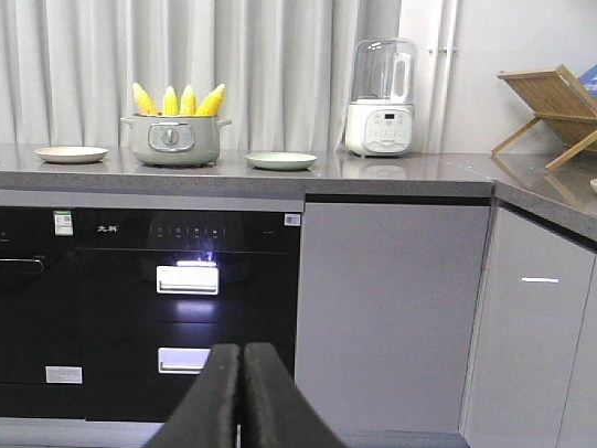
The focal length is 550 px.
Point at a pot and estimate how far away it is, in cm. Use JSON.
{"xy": [173, 140], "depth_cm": 141.0}
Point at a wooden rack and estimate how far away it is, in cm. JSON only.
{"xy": [552, 104], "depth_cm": 165.0}
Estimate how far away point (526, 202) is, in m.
1.178
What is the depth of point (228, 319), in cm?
146.6
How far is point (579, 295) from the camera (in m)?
0.982
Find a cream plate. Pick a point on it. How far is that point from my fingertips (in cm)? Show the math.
Where the fingertips would meet: at (244, 383), depth ≈ 12.0 cm
Cream plate: at (71, 155), depth ≈ 148.6 cm
Ahead = object depth - fingertip depth = 148.6 - 12.0 = 136.6 cm
Right of the fingertips ≈ -46.9 cm
Down from the fingertips ≈ -28.0 cm
Distance = √(ahead² + right² + down²) = √(136.6² + (-46.9)² + (-28.0)²) = 147.1 cm
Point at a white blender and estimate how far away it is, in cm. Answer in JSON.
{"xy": [380, 99], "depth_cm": 179.4}
